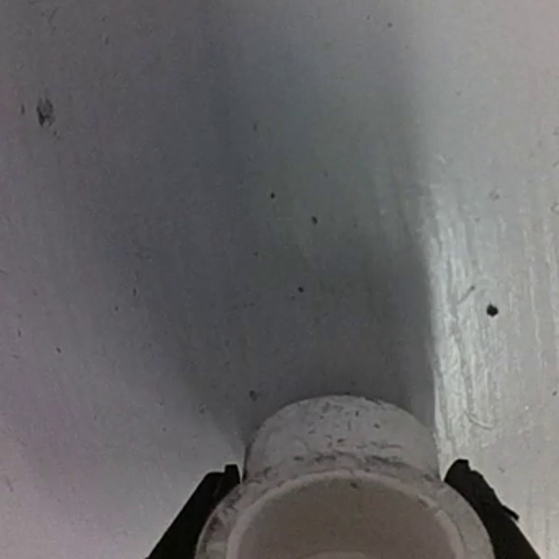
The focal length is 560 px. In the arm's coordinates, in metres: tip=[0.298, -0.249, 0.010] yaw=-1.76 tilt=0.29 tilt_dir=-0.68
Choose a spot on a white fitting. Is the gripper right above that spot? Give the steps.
White fitting: pixel (342, 523)
Going straight down, the gripper lands at: (350, 493)
Gap right in the image ≈ -0.004 m
Gap up in the image ≈ 0.015 m, after correcting for the viewing angle (in raw pixels, the point is below the landing spot)
Image right, in the arm's axes = (cos(yaw), sin(yaw)) = (cos(-1.76), sin(-1.76)) = (-0.188, -0.982)
Image up, in the arm's axes = (-sin(yaw), cos(yaw)) = (0.982, -0.188)
Move = gap right * image right + gap up * image up = -0.004 * (-0.188, -0.982) + 0.015 * (0.982, -0.188) = (0.015, 0.001) m
New position = tip + move = (0.298, -0.249) + (0.015, 0.001) = (0.313, -0.248) m
Length of the move = sqrt(0.015^2 + 0.001^2) = 0.015 m
Lined up (within 0.02 m)? 0.015 < 0.02, so yes
